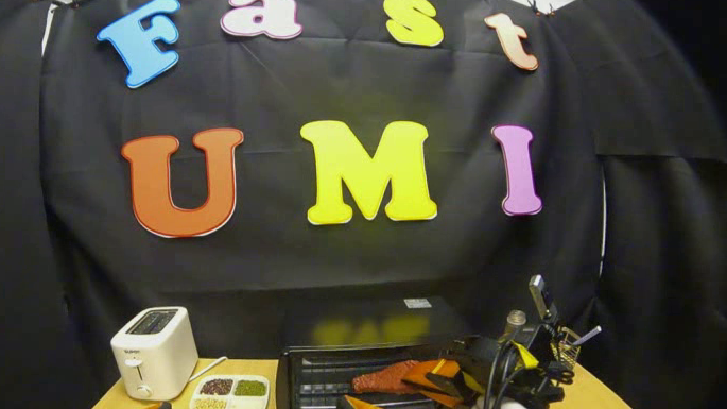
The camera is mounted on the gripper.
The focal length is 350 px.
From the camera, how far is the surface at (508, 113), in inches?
Depth: 36.2 inches.

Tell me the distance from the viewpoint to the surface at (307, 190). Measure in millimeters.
The depth is 790 millimeters.

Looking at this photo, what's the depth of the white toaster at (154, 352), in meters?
Looks like 0.443 meters.

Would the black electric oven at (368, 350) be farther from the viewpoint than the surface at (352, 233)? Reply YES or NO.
NO

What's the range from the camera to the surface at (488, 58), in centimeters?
The depth is 91.0 centimeters.

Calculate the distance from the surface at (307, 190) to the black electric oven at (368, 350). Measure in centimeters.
Roughly 46.6 centimeters in a straight line.

